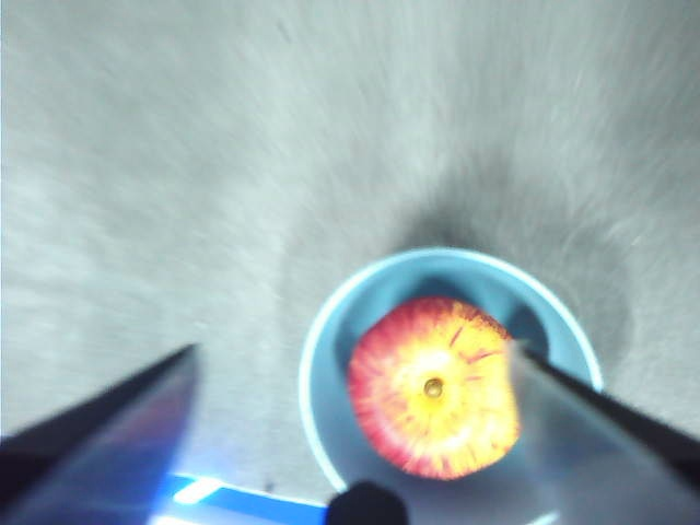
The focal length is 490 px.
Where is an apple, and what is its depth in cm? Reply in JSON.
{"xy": [429, 382], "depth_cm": 19.2}
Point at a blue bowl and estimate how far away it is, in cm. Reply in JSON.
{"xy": [475, 278], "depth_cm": 22.4}
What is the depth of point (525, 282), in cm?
18.7
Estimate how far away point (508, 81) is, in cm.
23.9
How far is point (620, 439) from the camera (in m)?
0.07
